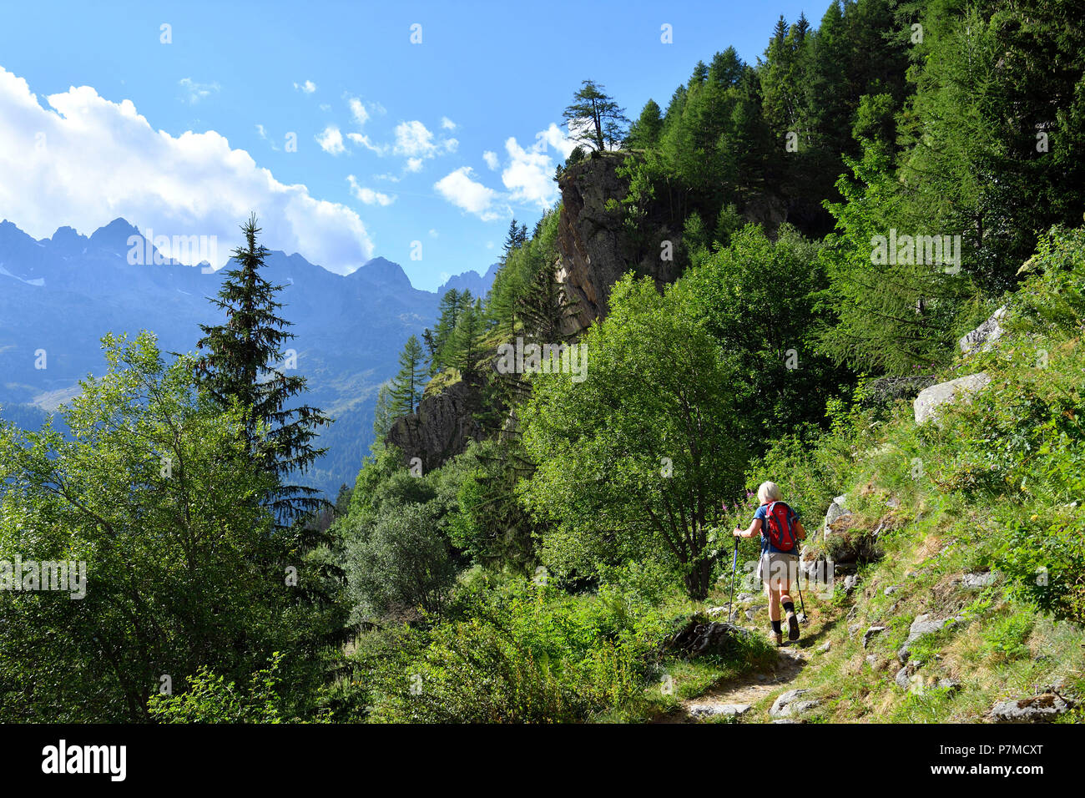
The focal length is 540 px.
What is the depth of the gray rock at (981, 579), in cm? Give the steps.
Edge pixels: (961, 581), (996, 578)
Actual size ≈ 36.0 cm
Size in pixels = sqrt((996 - 961)^2 + (581 - 578)^2) = 35 px
Distance = focal length * actual size / size in pixels = 540 * 36.0 / 35 = 555.4 cm
